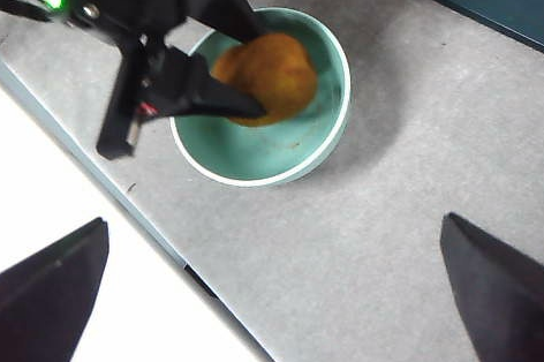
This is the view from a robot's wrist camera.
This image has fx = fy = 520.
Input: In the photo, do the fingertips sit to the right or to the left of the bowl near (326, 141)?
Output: left
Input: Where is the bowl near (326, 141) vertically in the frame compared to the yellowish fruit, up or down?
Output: down
